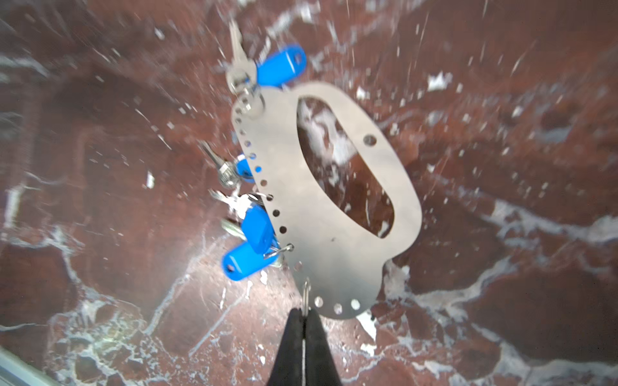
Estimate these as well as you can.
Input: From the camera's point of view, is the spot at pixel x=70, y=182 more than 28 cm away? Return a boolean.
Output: False
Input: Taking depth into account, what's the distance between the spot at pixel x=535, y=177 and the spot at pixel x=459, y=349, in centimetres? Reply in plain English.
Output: Straight-line distance, the spot at pixel x=535, y=177 to the spot at pixel x=459, y=349: 11.4 cm.
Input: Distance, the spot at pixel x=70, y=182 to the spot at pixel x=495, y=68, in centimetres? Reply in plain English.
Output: The 3D distance between the spot at pixel x=70, y=182 and the spot at pixel x=495, y=68 comes to 33.9 cm.
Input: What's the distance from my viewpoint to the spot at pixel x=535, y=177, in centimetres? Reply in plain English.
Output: The depth of the spot at pixel x=535, y=177 is 13.8 cm.
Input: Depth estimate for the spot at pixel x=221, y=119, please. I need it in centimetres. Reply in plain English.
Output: Seen from the camera, the spot at pixel x=221, y=119 lies at a depth of 17.0 cm.
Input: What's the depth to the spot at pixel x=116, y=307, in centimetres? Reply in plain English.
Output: The spot at pixel x=116, y=307 lies at roughly 17.8 cm from the camera.
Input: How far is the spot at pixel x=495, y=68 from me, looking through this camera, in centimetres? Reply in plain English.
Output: The range from the camera to the spot at pixel x=495, y=68 is 14.3 cm.
